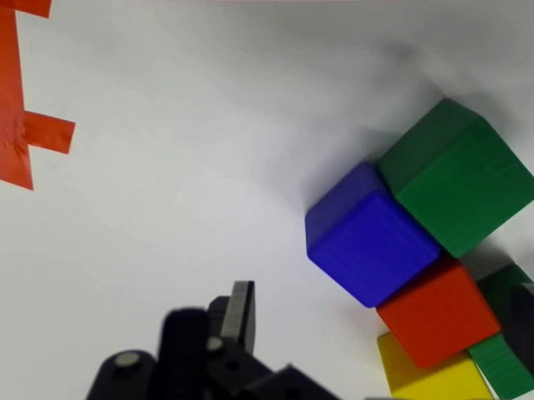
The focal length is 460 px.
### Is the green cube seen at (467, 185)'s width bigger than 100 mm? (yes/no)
no

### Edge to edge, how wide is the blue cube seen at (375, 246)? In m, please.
approx. 0.064 m

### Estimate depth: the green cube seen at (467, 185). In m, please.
approx. 0.209 m

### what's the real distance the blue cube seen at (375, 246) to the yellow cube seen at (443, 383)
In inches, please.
approx. 3.9 in

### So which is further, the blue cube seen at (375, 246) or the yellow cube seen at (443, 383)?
the yellow cube

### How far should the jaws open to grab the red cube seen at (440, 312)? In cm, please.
approx. 5.0 cm

